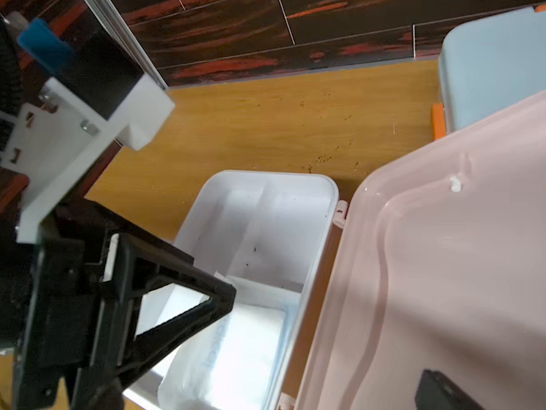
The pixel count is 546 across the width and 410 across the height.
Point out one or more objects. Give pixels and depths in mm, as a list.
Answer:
- raised lid [487, 277]: 165 mm

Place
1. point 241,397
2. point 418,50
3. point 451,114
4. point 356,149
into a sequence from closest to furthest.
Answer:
point 241,397
point 451,114
point 356,149
point 418,50

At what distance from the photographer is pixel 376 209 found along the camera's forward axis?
251 millimetres

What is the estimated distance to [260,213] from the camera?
30.8 centimetres

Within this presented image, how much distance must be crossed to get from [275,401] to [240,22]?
65.9cm

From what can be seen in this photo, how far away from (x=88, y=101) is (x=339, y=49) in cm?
57.8

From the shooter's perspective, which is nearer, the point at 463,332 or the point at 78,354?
the point at 78,354

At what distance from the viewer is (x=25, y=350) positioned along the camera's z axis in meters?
0.119

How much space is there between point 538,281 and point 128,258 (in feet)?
0.619

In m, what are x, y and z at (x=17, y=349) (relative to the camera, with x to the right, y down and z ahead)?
(-0.111, 0.059, 0.129)

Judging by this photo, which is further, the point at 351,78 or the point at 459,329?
the point at 351,78

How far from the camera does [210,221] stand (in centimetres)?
33.5

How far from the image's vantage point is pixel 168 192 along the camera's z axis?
0.587m

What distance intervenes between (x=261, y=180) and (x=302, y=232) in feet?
0.248

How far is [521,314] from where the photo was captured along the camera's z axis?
0.144 metres

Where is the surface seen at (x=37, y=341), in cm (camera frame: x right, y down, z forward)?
(-9.5, 5.2, 12.0)

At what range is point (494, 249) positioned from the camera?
6.66 inches

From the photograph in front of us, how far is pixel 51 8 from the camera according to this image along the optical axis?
68.1 cm
